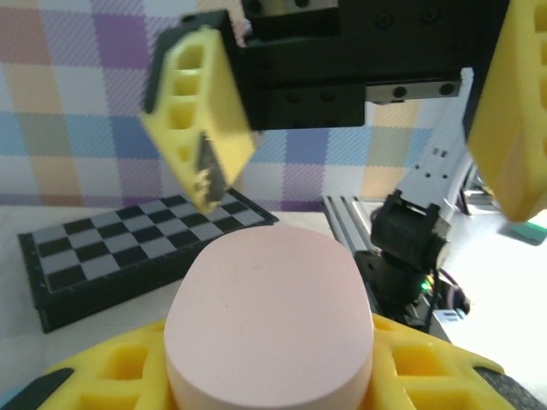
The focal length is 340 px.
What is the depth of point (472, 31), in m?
0.121
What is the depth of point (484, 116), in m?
0.116
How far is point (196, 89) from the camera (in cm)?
11.6
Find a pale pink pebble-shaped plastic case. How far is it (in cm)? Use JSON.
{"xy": [270, 329], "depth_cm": 5.9}
